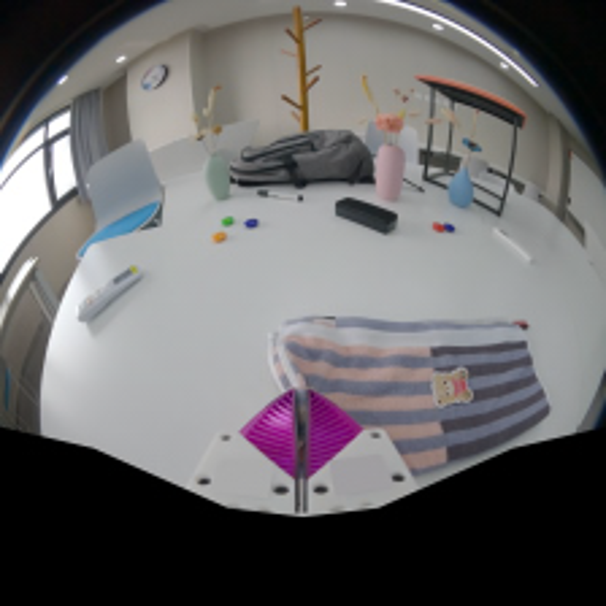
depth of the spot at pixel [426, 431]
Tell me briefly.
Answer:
About 164 millimetres.
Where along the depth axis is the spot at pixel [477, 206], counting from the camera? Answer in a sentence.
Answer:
The depth is 604 millimetres.
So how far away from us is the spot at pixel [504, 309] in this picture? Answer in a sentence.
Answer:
I'd say 276 millimetres.
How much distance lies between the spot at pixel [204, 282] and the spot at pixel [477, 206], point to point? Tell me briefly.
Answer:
Straight line: 860 millimetres.
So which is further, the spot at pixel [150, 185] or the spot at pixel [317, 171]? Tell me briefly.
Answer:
Looks like the spot at pixel [150, 185].
